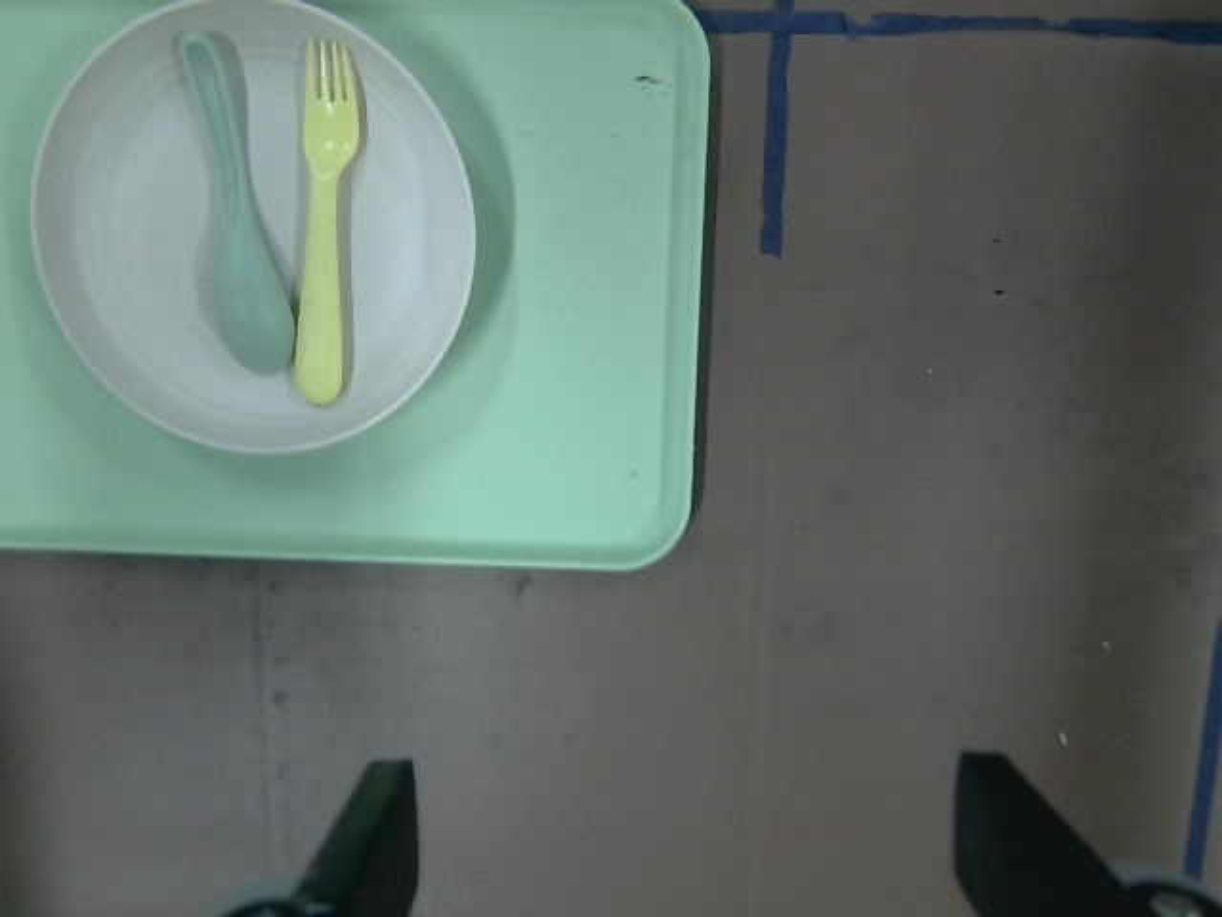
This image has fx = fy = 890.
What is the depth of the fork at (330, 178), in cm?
39.2
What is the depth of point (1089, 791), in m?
0.454
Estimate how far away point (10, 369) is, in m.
0.420
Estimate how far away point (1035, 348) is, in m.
0.416
